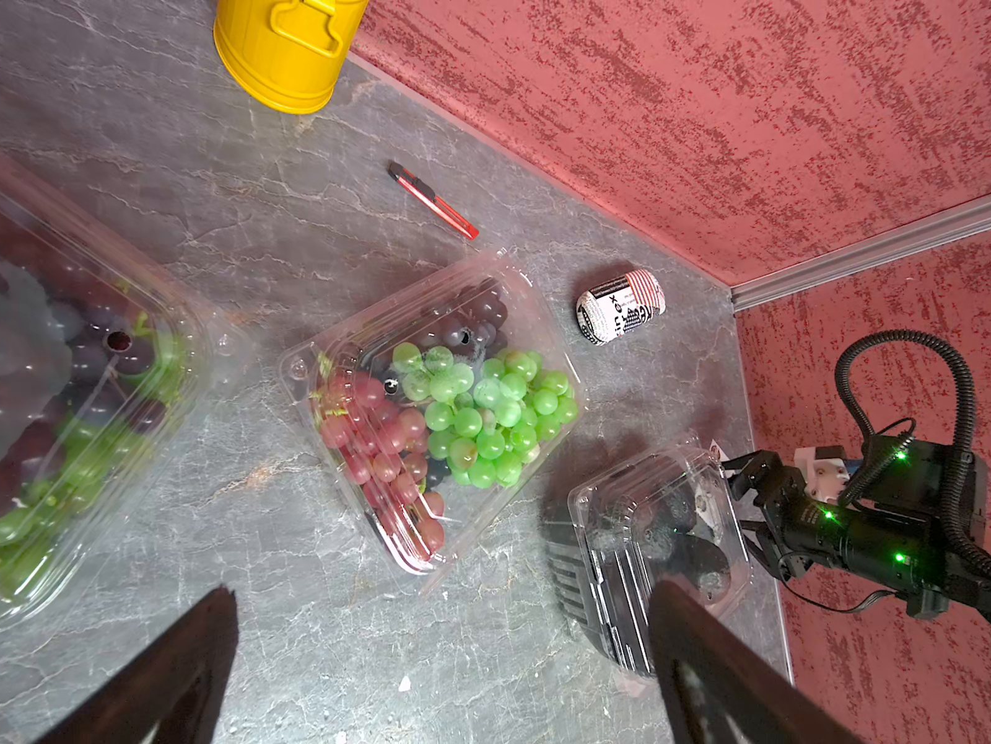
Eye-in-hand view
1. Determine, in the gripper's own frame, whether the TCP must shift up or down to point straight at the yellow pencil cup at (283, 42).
up
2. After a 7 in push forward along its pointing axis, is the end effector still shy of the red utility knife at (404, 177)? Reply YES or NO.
YES.
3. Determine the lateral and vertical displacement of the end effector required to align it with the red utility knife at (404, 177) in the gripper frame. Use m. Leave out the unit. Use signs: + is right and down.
(-0.034, -0.063)
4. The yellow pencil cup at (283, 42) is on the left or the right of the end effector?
left
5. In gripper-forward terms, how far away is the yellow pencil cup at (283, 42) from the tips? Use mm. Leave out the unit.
277
